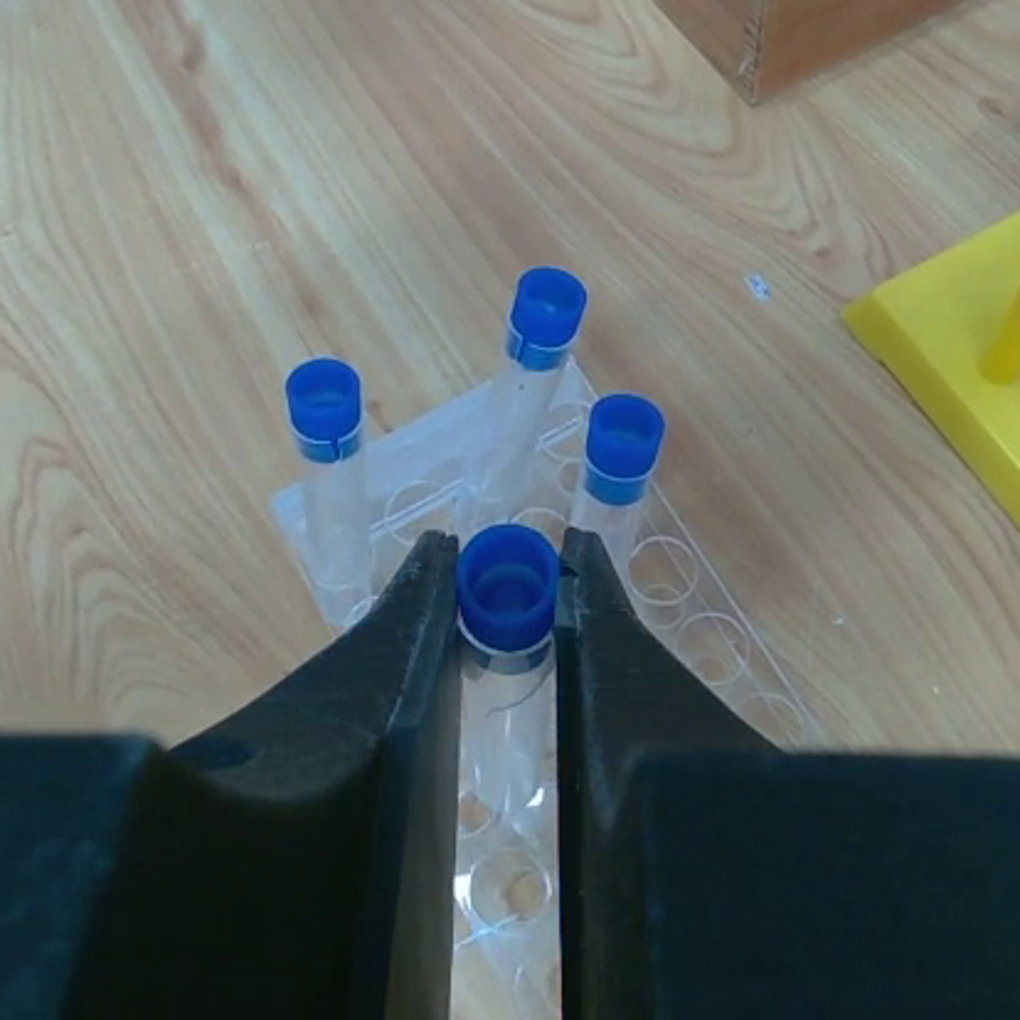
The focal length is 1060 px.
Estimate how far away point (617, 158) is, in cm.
31.1
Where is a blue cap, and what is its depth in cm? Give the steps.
Pixel: (326, 410)
Edge pixels: (323, 358), (323, 461)
Size in pixels = 461 - 358 = 103 px
Actual size ≈ 1.8 cm
Depth = focal length × actual size / size in pixels = 1060 × 1.8 / 103 = 18.5 cm
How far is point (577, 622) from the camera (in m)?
0.11
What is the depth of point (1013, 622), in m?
0.24
